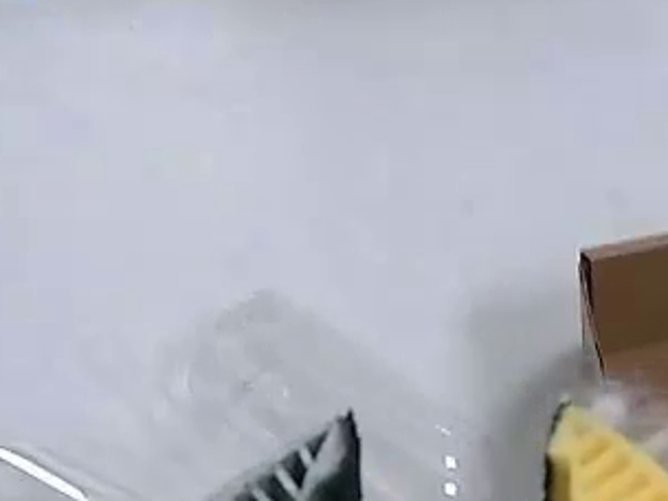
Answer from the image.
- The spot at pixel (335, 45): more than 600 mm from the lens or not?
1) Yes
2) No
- 2) No
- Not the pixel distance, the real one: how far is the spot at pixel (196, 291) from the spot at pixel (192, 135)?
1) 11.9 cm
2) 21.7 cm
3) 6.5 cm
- 3) 6.5 cm
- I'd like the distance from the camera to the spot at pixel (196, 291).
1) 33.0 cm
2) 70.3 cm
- 1) 33.0 cm
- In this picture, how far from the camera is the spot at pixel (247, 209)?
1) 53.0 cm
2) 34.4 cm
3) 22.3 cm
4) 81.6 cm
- 2) 34.4 cm
